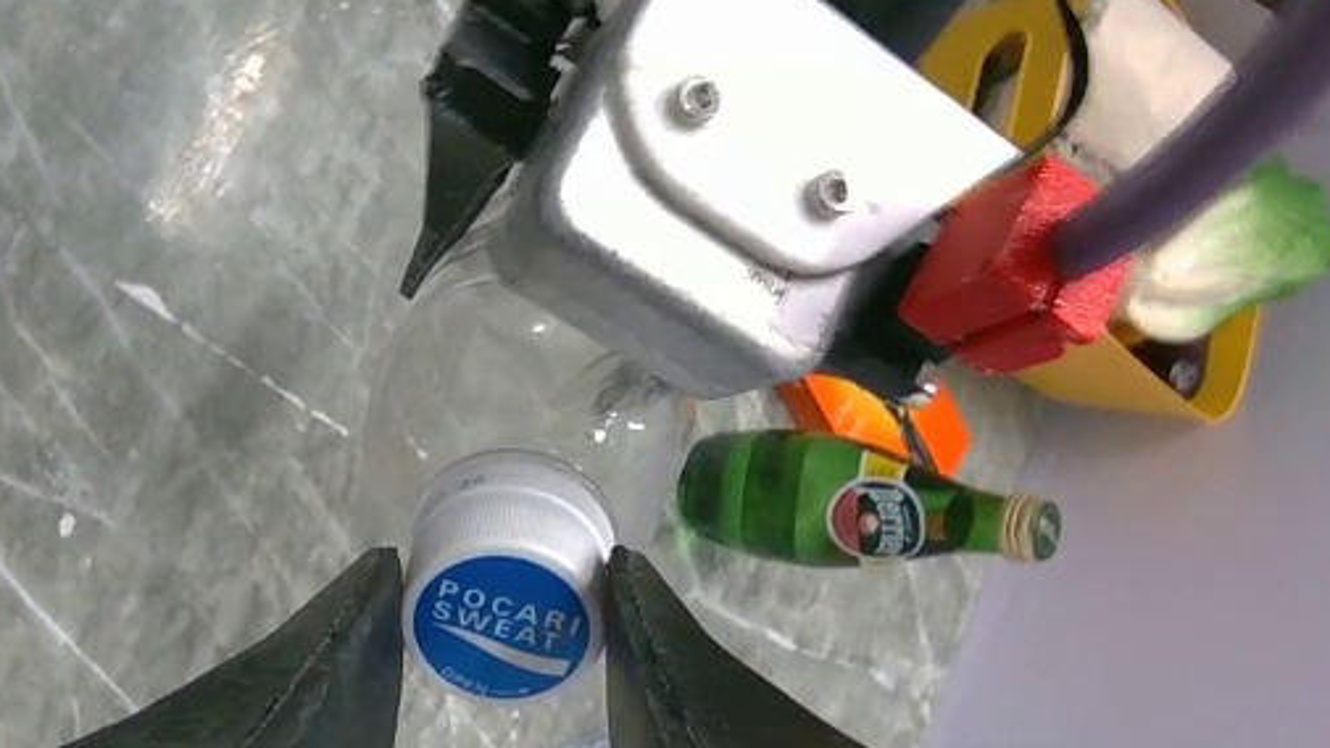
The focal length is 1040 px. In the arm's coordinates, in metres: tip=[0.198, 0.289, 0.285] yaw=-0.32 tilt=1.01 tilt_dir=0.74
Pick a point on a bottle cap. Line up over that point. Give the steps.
Bottle cap: pixel (509, 525)
Spot straight below the gripper: (501, 575)
Offset right in the image ≈ -0.005 m
Offset up in the image ≈ 0.009 m
Image right, in the arm's axes = (cos(yaw), sin(yaw)) = (cos(-0.32), sin(-0.32)) = (0.949, -0.315)
Image up, in the arm's axes = (-sin(yaw), cos(yaw)) = (0.315, 0.949)
Move = offset right × image right + offset up × image up = -0.005 × (0.949, -0.315) + 0.009 × (0.315, 0.949) = (-0.002, 0.010) m
Goal = tip + move = (0.198, 0.289) + (-0.002, 0.010) = (0.196, 0.299) m
Length of the move = √((-0.002)² + 0.010²) = 0.010 m
Lined up already (within 0.02 m)? 0.010 < 0.02, so yes
